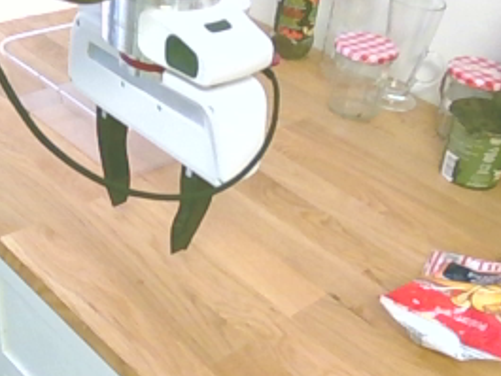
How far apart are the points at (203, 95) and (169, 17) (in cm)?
5.6
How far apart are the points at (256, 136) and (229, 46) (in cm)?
6.8
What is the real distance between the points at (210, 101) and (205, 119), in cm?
2.8
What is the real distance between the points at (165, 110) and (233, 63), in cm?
8.1
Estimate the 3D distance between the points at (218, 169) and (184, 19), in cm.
10.5
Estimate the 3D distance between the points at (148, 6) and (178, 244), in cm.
20.2
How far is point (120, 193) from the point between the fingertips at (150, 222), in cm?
4.1
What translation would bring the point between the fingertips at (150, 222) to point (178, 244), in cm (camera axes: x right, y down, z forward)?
2.7, 2.0, -3.7
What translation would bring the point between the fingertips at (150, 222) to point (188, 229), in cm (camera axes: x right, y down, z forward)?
3.5, 0.7, -4.4
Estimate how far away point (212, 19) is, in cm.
50.7
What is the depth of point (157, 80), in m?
0.548
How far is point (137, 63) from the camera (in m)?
0.535
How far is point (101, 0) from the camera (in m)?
0.432
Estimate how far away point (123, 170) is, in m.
0.655
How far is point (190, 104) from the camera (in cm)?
53.1
